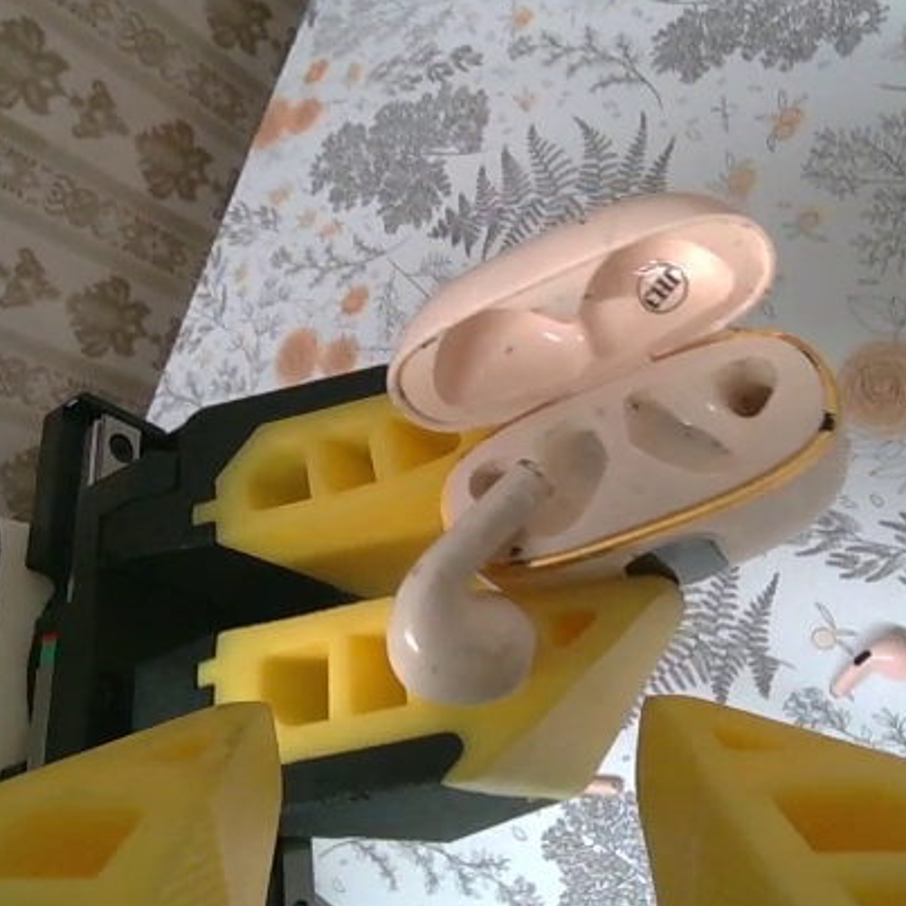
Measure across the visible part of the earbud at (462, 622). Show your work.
True size ~ 2.5 cm
Edges: (455, 704), (474, 505)
Size in the image = sqrt((474 - 455)**2 + (704 - 505)**2) = 200 px
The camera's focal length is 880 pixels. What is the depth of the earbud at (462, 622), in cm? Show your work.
Distance from the camera = focal length * true size / size in the image = 880 * 2.5 / 200 = 11.0 cm
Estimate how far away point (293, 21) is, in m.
0.791
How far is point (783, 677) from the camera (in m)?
0.346
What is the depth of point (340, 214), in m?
0.602
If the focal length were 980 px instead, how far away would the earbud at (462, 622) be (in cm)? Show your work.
Distance from the camera = focal length * true size / size in the image = 980 * 2.5 / 200 = 12.2 cm
